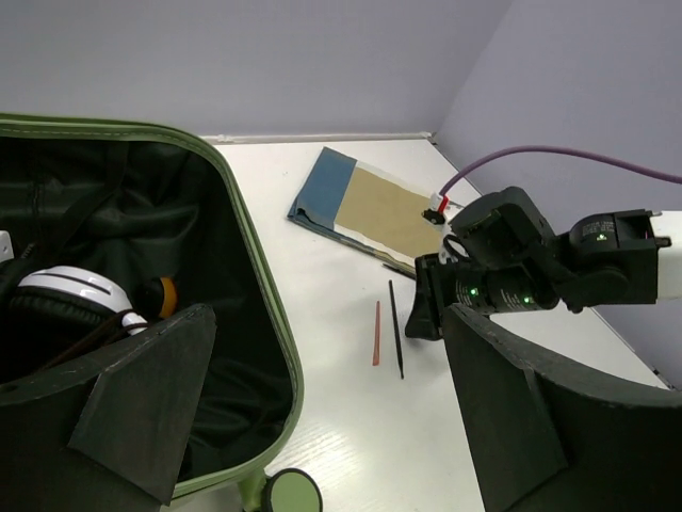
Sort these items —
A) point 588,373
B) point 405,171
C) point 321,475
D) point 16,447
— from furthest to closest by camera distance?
point 405,171 → point 321,475 → point 588,373 → point 16,447

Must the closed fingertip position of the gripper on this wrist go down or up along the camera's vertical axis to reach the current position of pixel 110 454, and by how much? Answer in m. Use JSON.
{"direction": "down", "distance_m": 0.023}

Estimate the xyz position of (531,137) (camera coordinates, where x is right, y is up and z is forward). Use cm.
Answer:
(38.4, 25.6, 85.0)

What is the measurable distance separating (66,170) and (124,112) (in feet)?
0.610

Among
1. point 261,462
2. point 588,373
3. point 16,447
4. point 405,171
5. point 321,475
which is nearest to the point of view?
point 16,447

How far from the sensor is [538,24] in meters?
0.789

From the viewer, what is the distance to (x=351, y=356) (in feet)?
1.695

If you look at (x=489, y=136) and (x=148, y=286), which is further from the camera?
(x=489, y=136)

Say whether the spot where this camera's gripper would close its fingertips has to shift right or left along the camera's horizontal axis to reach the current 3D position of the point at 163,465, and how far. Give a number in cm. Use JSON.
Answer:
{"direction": "left", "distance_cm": 4.1}

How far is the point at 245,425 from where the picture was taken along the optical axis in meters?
0.365

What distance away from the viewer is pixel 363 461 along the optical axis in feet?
1.432

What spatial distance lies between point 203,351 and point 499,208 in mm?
296

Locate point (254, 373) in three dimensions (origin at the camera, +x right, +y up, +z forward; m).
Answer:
(-0.082, -0.102, 0.382)

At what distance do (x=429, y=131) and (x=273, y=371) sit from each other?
2.715 feet

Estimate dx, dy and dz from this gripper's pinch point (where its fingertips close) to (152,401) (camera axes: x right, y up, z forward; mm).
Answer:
(-41, -18, -48)

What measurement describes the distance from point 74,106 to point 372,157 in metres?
0.520

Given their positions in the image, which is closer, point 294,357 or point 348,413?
point 294,357

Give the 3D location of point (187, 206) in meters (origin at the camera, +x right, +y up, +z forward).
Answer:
(-0.200, 0.071, 0.531)

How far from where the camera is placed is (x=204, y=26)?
0.589m

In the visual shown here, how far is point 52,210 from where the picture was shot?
0.462m

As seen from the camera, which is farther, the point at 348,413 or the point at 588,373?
the point at 348,413

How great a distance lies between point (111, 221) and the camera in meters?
0.483

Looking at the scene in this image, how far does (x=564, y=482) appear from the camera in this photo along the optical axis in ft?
0.226

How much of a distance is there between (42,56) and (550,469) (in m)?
0.684

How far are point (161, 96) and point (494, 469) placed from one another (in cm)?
70.0

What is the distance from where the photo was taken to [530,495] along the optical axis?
8.0cm

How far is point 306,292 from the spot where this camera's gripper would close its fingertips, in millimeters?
413
